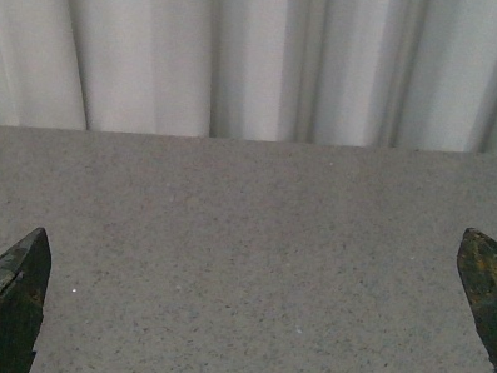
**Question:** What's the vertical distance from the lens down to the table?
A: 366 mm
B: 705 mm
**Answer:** A

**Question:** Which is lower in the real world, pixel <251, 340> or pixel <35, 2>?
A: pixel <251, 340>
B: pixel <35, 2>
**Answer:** A

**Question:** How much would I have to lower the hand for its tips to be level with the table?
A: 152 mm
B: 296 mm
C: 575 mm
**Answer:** B

